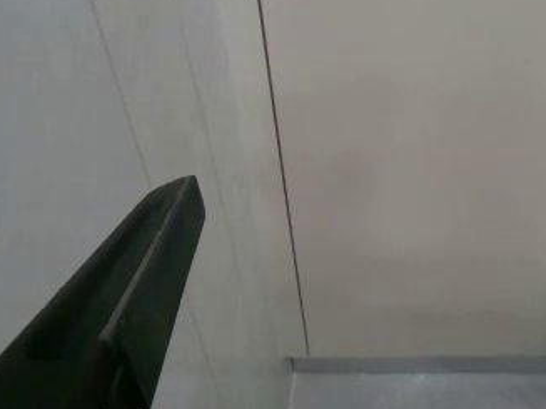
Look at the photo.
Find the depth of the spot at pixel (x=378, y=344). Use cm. 68.6 centimetres
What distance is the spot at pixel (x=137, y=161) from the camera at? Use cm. 30.4 centimetres
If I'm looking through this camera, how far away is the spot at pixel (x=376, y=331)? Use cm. 67.1 centimetres
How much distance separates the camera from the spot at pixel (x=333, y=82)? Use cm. 47.4 centimetres
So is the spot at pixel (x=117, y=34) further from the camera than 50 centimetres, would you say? no
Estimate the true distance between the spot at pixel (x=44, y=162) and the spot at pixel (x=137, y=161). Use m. 0.081 metres
